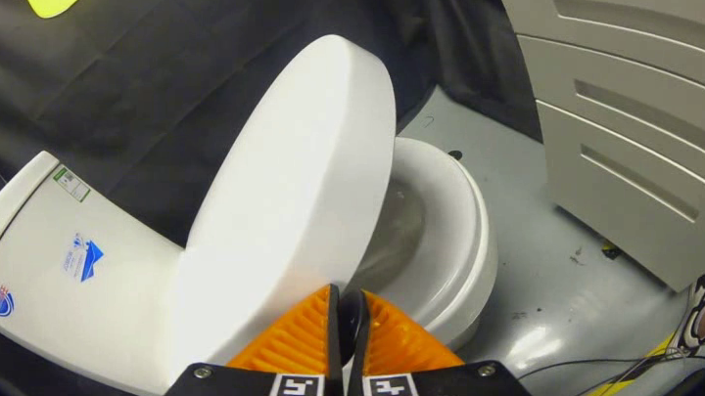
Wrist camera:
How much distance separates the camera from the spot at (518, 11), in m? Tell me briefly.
It's about 0.263 meters away.
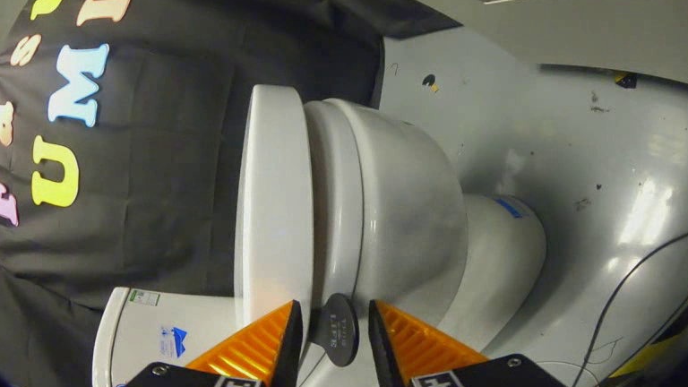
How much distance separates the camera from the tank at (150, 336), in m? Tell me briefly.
It's about 0.332 meters away.
